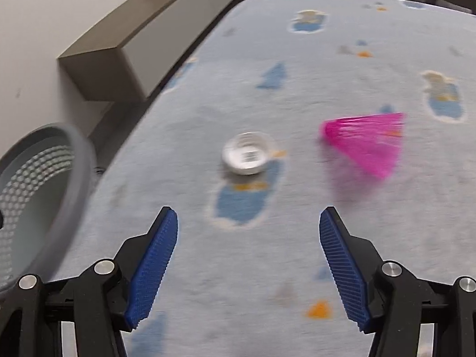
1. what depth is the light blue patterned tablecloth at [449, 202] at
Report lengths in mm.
In this image, the depth of the light blue patterned tablecloth at [449, 202] is roughly 182 mm.
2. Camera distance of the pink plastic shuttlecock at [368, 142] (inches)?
The camera sees the pink plastic shuttlecock at [368, 142] at a depth of 7.8 in.
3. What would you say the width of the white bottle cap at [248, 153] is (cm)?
The white bottle cap at [248, 153] measures 4.3 cm across.
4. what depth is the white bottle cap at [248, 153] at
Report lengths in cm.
Along the camera's viewing axis, the white bottle cap at [248, 153] is 25.0 cm out.
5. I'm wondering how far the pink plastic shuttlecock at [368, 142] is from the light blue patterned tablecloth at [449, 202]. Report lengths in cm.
The vector from the light blue patterned tablecloth at [449, 202] to the pink plastic shuttlecock at [368, 142] has a length of 9.1 cm.
